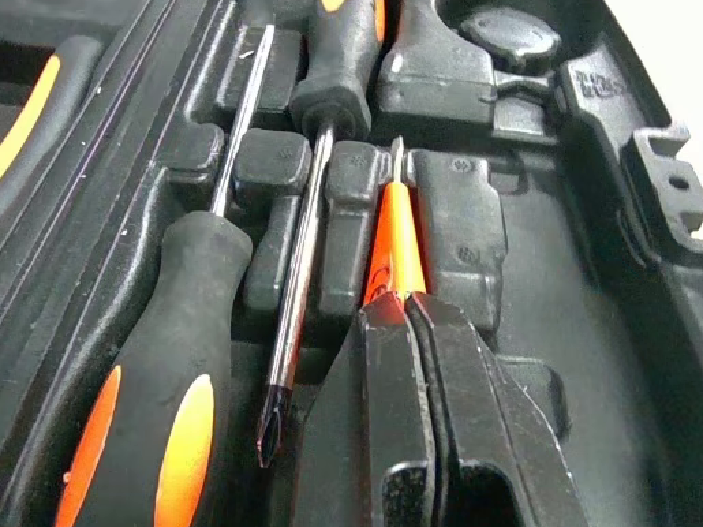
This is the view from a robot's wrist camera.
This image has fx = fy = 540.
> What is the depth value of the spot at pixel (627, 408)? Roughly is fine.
It's 11 centimeters away.
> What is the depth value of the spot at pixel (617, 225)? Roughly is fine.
It's 13 centimeters away.
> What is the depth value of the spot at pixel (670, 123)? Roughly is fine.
It's 14 centimeters away.
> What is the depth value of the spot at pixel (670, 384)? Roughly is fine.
It's 11 centimeters away.
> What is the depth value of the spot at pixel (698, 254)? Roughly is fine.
It's 11 centimeters away.
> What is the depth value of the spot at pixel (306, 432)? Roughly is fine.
It's 6 centimeters away.
